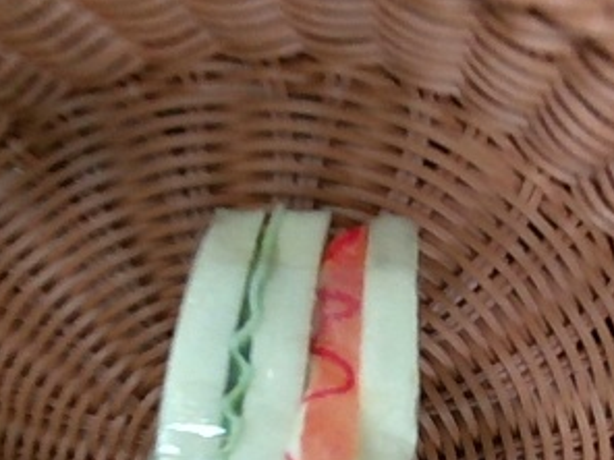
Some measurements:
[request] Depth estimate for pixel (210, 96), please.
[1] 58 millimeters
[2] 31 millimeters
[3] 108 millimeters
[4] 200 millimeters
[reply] 4
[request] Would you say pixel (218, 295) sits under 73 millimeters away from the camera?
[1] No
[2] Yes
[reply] 1
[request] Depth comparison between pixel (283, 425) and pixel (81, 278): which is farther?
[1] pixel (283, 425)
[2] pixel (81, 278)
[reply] 2
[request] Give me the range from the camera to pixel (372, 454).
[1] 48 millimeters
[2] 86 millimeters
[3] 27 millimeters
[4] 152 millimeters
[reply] 4
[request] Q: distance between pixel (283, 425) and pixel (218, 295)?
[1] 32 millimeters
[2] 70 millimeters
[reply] 1
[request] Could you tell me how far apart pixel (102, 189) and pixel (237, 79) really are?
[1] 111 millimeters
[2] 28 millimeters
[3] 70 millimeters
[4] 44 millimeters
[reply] 4
